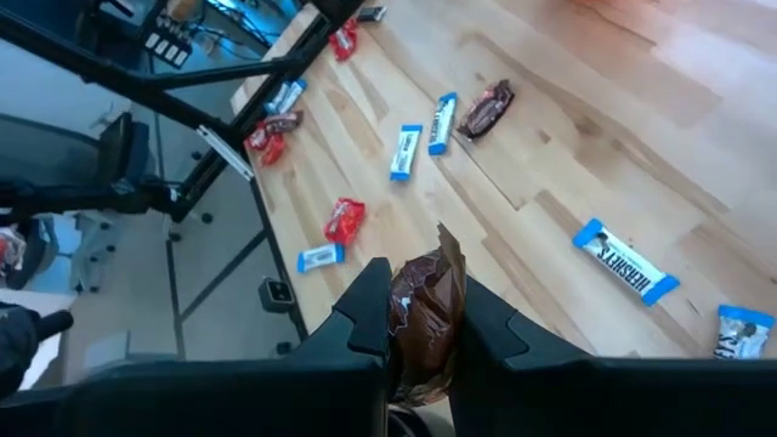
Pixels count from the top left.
### Suppose the image is rotated 180 degrees. Which of the wrapper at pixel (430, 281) or the dark brown candy bar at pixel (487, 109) would end up nearer the bottom edge?
the dark brown candy bar

### Pulling a blind down over this picture from the top, which disappears first: the dark brown candy bar or the wrapper?
the dark brown candy bar

